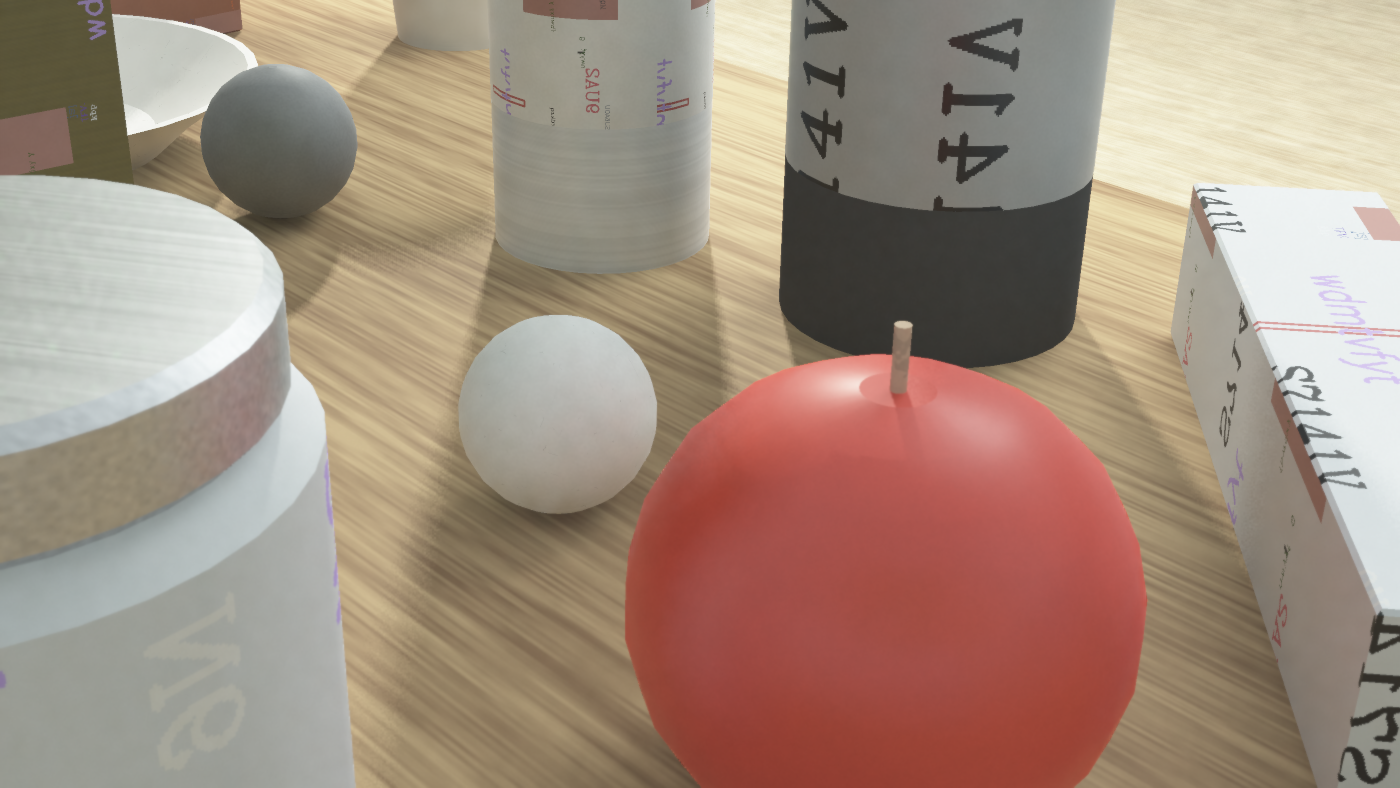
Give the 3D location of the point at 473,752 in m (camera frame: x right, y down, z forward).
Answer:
(-0.037, 0.059, 0.291)

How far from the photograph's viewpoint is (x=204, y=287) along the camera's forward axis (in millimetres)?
192

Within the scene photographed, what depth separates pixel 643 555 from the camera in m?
0.256

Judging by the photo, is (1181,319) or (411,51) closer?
(1181,319)

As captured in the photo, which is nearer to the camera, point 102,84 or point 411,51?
point 102,84

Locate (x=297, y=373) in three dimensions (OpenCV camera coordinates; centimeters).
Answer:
(-4.9, -0.2, 21.7)

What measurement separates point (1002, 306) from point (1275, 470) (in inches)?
4.12

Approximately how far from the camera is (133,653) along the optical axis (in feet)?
0.573

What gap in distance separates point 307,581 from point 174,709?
0.023 meters

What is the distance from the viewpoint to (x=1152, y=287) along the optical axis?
1.548 feet

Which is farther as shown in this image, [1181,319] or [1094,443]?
[1181,319]

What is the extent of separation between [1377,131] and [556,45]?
260.7 centimetres

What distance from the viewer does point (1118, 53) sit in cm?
315.7

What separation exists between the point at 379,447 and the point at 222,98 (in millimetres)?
148

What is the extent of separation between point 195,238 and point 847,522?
0.090 m

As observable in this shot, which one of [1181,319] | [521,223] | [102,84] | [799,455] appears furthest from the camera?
[521,223]

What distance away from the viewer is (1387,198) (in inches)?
98.93

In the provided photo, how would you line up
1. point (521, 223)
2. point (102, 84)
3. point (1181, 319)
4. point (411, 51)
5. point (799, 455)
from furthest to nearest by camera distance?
point (411, 51) > point (521, 223) > point (1181, 319) > point (102, 84) > point (799, 455)

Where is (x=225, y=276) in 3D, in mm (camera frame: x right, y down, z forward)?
(-52, -13, 195)

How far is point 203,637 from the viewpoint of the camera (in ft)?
0.594

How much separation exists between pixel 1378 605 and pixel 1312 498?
0.041 metres

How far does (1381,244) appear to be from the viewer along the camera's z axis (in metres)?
0.392

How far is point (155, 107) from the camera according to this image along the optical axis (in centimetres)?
57.3
